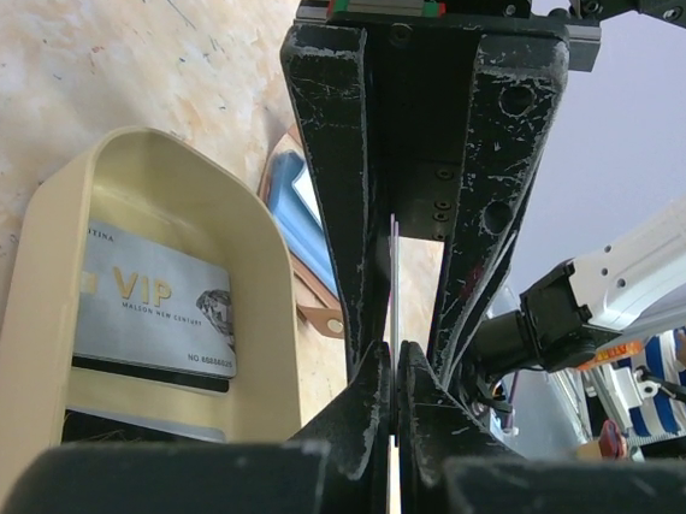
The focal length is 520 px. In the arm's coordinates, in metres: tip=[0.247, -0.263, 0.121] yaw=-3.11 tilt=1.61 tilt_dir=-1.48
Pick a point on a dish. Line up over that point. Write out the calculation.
Dish: pixel (7, 355)
Spot straight below the gripper: (146, 452)
Offset right in the image ≈ -0.062 m
Offset up in the image ≈ 0.000 m
Image right, in the arm's axes = (cos(yaw), sin(yaw)) = (cos(-3.11), sin(-3.11)) = (-1.000, -0.032)
Image up, in the arm's axes = (-sin(yaw), cos(yaw)) = (0.032, -1.000)
Move = offset right × image right + offset up × image up = -0.062 × (-1.000, -0.032) + 0.000 × (0.032, -1.000) = (0.062, 0.002) m
New position = tip + move = (0.247, -0.263) + (0.062, 0.002) = (0.309, -0.261) m
Distance to move = √(0.062² + 0.002²) = 0.062 m
Lined up before moving (within 0.02 m)? 0.062 ≥ 0.02, so no
